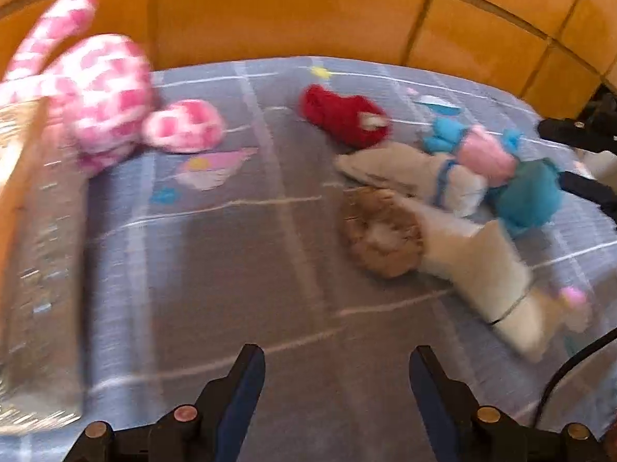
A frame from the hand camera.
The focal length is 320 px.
Sliding the blue plush located at (526,203) straight sideways in the image until it meets the red sock located at (335,113), which direction would it travel: right or left? -> left
Scanning sideways across the image, starting from which edge, left or right, would the pink spotted plush located at (98,85) turn up sooner? -> left
If I stand where the camera is, which way do I move my hand to go from the pink spotted plush located at (98,85) to the tan scrunchie, left or right? -> right
To find the blue plush located at (526,203) in the image after spotting the tan scrunchie, should I look right or left? -> right
